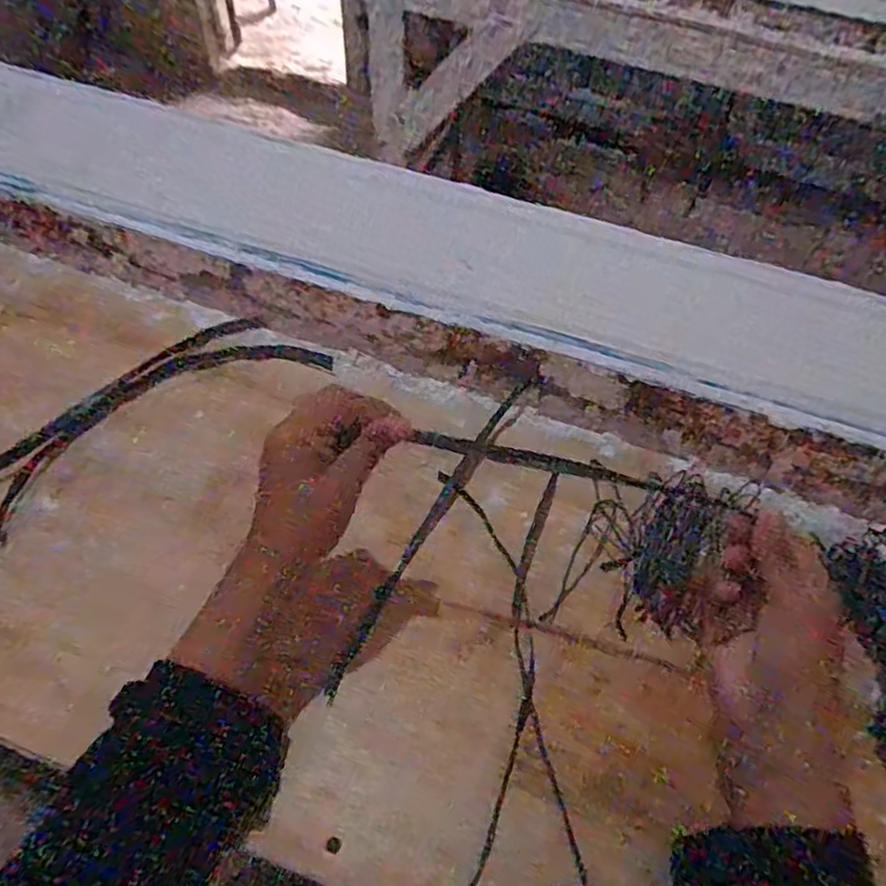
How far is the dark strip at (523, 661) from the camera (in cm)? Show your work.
Edges: (549, 479), (583, 885)
True span ≈ 27.1 cm
Apparent span = √((583 - 549)² + (885 - 479)²) = 407 px
Focal length ≈ 660 px
Depth = focal length × true span / apparent span = 660 × 27.1 / 407 = 43.9 cm
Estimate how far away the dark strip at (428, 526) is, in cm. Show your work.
Edges: (523, 382), (325, 697)
True span ≈ 27.2 cm
Apparent span = √((523 - 325)² + (697 - 382)²) = 372 px
Depth = focal length × true span / apparent span = 660 × 27.2 / 372 = 48.3 cm
